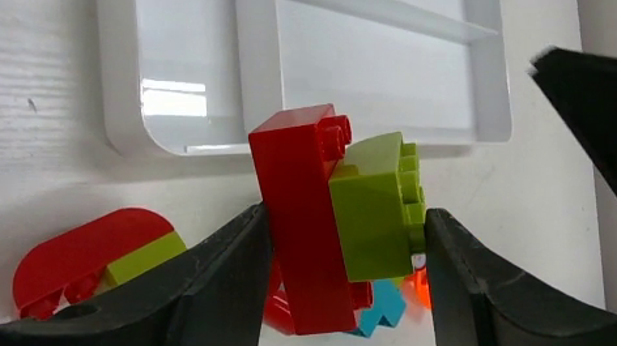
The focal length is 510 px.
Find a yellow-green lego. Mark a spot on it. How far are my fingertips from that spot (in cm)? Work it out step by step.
Where the fingertips would meet: pixel (356, 217), depth ≈ 14.9 cm
Yellow-green lego: pixel (375, 183), depth ≈ 13.7 cm
Forward = object depth − fingertip depth = 13.7 − 14.9 = -1.2 cm
Right of the fingertips ≈ 0.6 cm
Down from the fingertips ≈ -1.0 cm
Distance = √(forward² + right² + down²) = √((-1.2)² + 0.6² + (-1.0)²) = 1.7 cm
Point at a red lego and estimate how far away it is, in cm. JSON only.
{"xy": [300, 144], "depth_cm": 13.5}
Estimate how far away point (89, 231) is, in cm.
20.2
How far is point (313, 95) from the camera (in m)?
0.333
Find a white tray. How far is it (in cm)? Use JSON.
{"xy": [224, 35], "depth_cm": 28.7}
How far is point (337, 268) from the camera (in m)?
0.147
